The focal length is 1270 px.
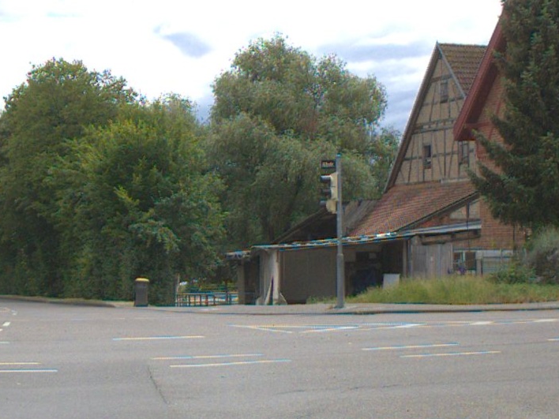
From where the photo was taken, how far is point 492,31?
133 feet

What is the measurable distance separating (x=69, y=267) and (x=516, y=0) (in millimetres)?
36887

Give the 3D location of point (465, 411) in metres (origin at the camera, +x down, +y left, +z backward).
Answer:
(1.73, -1.66, -11.47)

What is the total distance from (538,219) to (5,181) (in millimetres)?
42026

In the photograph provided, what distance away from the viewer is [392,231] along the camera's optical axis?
5257 cm

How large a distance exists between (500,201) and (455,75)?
944 inches

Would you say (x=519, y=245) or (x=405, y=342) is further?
(x=519, y=245)

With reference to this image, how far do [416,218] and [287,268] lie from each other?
5873 mm

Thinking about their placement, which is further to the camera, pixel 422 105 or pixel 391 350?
pixel 422 105

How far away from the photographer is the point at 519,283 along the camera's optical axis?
30.2 m

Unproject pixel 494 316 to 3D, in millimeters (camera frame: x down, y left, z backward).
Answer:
(1942, -4068, -24433)

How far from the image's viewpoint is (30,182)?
234 feet

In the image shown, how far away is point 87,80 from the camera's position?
70.3m

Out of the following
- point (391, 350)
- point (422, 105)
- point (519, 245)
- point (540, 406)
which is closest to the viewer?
point (540, 406)

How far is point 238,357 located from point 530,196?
18.7 metres

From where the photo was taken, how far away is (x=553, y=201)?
114 feet

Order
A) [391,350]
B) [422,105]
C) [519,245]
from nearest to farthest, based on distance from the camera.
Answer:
[391,350] < [519,245] < [422,105]

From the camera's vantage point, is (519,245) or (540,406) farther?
(519,245)

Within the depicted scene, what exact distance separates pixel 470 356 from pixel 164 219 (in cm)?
3193

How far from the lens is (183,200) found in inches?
1868

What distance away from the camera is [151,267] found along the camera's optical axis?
158ft

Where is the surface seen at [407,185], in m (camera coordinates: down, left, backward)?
(-1.10, -6.18, -62.49)

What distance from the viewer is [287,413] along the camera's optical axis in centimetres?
1139
